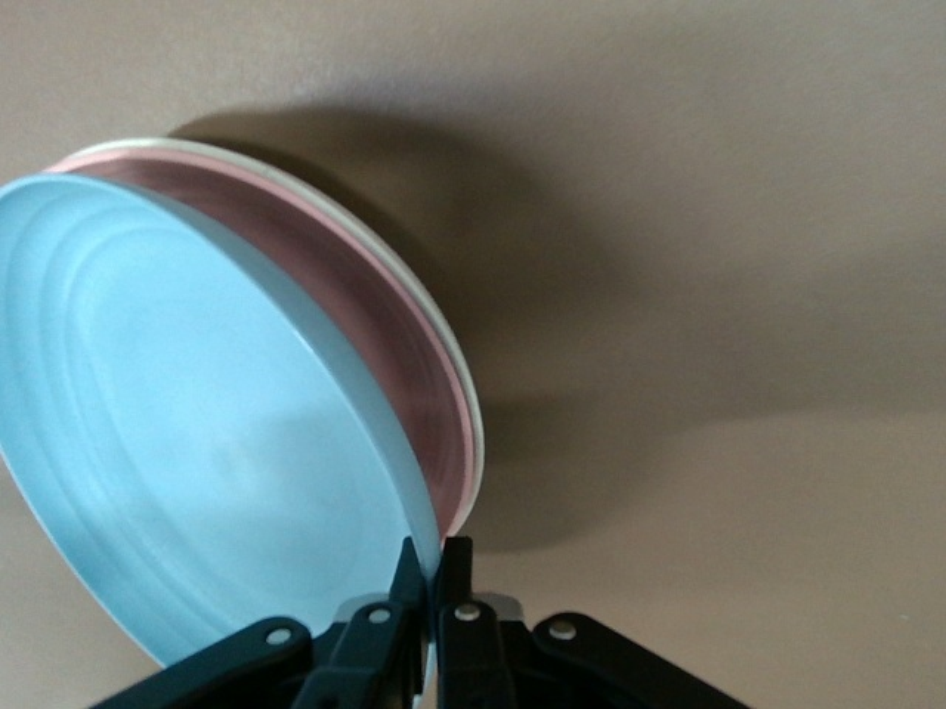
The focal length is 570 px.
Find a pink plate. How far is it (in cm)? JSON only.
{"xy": [349, 272], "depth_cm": 14.3}
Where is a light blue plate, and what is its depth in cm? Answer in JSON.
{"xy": [204, 446], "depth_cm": 17.0}
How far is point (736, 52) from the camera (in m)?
0.143
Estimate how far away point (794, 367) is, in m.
0.180
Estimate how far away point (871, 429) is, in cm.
18.3
